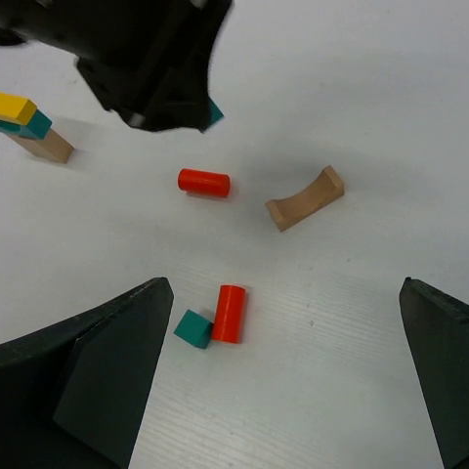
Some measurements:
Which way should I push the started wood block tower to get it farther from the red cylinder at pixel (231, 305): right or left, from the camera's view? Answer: Left
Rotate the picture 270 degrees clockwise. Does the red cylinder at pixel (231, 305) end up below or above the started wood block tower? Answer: Above
